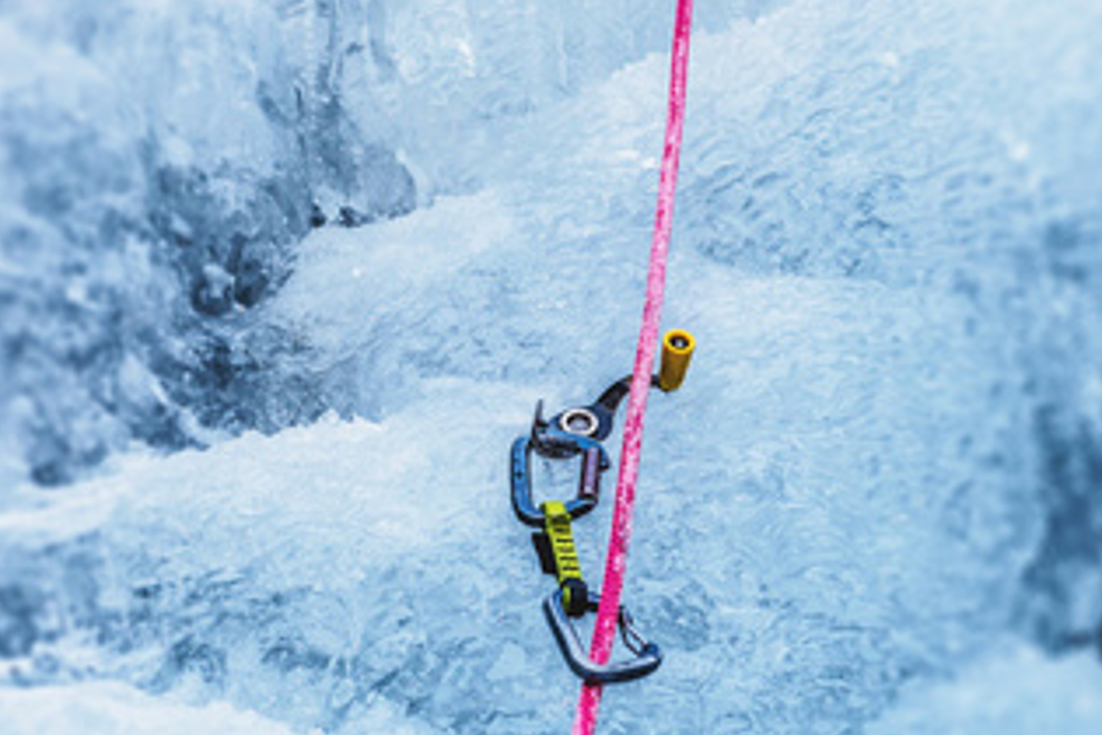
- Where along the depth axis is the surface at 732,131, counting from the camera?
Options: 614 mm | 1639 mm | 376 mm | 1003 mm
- 1003 mm
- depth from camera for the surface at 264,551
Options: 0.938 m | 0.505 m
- 0.938 m
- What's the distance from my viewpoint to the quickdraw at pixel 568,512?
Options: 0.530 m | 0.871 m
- 0.871 m
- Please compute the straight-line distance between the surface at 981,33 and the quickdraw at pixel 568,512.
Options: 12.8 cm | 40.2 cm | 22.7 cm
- 40.2 cm
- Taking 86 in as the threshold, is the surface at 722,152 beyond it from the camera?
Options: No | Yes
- No
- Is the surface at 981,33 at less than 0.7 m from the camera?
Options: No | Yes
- No
